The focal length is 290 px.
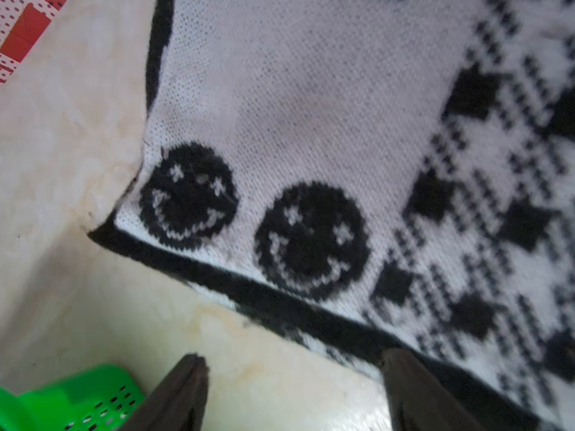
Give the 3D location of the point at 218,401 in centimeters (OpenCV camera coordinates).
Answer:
(-5.9, 14.8, 24.5)

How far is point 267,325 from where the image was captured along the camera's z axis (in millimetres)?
194

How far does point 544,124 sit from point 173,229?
0.654 ft

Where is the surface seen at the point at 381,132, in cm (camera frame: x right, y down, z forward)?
(4.7, -3.9, 14.1)

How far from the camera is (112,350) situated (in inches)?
11.24

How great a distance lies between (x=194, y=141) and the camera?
183 mm

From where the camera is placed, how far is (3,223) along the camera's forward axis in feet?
1.101

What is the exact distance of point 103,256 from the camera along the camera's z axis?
0.281 metres

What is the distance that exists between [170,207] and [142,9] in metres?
0.177

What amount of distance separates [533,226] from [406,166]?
59 mm

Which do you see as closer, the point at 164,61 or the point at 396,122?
the point at 396,122

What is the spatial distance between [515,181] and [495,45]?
0.184ft

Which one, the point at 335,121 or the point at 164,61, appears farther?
the point at 164,61

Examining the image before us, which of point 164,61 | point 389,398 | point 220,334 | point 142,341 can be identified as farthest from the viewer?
point 142,341

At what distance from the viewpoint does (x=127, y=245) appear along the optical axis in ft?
0.664

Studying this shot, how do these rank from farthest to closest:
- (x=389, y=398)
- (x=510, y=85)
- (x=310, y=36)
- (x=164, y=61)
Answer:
(x=164, y=61) → (x=310, y=36) → (x=510, y=85) → (x=389, y=398)

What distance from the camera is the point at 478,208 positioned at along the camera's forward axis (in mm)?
132

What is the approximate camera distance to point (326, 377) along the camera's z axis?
8.27 inches

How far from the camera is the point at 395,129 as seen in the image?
0.139m

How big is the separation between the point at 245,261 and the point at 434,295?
103mm

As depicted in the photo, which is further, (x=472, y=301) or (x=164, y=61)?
(x=164, y=61)

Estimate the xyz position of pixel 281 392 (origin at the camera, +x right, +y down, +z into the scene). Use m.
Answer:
(-0.005, 0.128, 0.224)

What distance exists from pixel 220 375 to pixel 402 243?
0.616 feet
